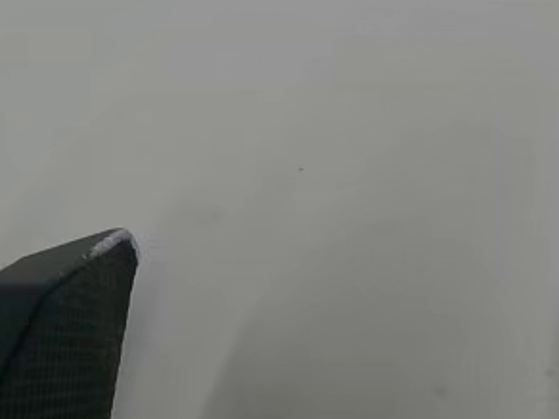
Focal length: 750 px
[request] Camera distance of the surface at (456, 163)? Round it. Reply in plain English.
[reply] Roughly 14 cm from the viewpoint.
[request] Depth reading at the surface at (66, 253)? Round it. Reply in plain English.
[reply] The camera is 9 cm from the surface at (66, 253).
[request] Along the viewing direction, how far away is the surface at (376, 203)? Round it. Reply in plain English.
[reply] Around 13 cm.
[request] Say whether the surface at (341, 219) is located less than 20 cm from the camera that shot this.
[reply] yes
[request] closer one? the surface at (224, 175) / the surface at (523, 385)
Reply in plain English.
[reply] The nearer one is the surface at (523, 385).
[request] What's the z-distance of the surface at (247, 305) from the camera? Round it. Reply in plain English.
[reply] 12 cm, roughly.
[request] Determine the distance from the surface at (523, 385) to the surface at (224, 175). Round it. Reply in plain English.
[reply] Best guess: 6 cm.
